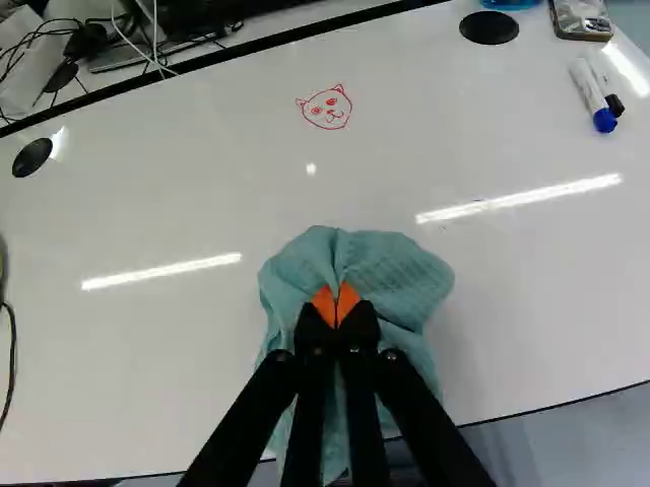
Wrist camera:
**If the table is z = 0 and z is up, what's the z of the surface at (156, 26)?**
about 50 mm

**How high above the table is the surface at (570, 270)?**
about 0 mm

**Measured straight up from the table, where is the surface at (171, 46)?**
about 16 mm

